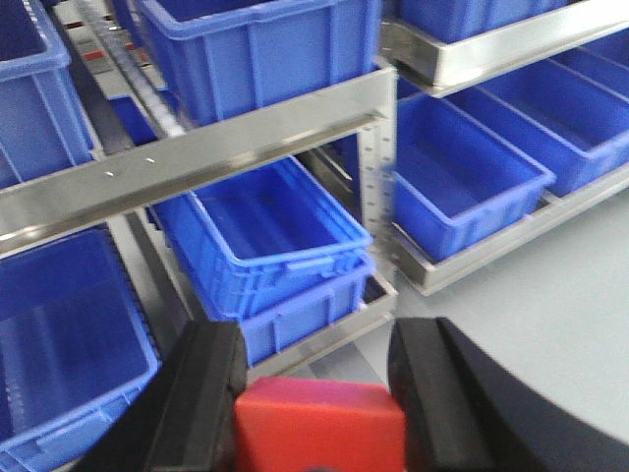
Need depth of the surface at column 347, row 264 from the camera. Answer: I'd say 1.04 m.
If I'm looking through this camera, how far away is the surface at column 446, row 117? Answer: Close to 1.46 m.
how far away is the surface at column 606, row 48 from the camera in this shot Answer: 1.83 m or so.
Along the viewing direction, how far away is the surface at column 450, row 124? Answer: 1.45 m from the camera.
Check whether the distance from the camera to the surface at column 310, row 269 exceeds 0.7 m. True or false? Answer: true
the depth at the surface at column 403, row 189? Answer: About 1.21 m from the camera.
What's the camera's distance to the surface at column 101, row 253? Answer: That's 1.18 m.
